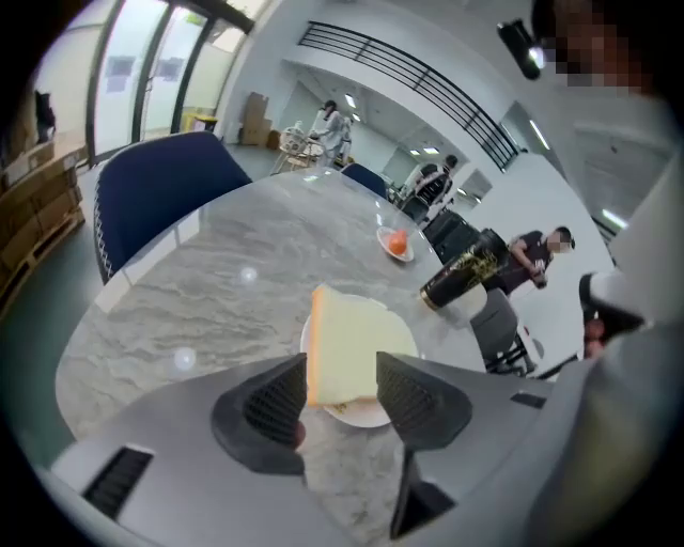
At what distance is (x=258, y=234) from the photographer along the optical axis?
8.91 inches

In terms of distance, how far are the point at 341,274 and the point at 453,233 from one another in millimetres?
3357

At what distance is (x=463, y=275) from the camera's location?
270mm

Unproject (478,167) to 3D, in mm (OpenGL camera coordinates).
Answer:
(3189, 2535, -2732)

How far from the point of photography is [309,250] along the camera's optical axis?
26.2 centimetres

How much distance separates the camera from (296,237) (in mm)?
267

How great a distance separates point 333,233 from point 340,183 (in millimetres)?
468

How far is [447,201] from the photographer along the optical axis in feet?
11.56

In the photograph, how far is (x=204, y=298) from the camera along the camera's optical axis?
0.14 metres

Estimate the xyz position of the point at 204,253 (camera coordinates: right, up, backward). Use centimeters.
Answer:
(-17.0, 2.5, -16.2)

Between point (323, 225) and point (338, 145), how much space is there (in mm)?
2662

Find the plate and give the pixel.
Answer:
(362,413)

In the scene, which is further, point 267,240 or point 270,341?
point 267,240

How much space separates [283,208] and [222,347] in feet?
0.90

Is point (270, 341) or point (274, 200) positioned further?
point (274, 200)

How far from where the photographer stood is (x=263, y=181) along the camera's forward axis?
34.4 centimetres

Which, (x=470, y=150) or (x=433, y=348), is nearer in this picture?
(x=433, y=348)

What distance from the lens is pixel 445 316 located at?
0.34 m
